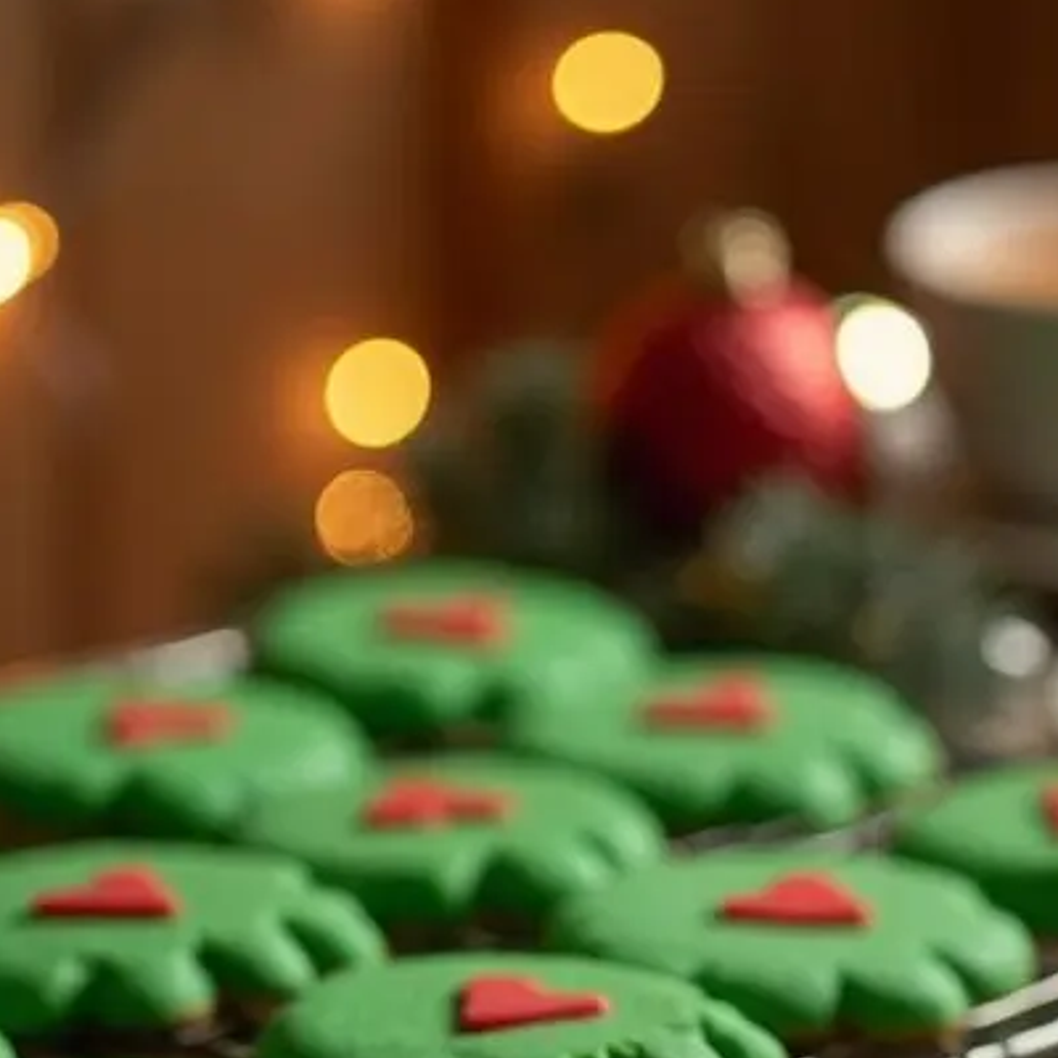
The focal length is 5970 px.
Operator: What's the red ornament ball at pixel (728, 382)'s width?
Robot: approx. 6.3 centimetres
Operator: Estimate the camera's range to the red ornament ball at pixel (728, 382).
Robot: approx. 118.5 centimetres
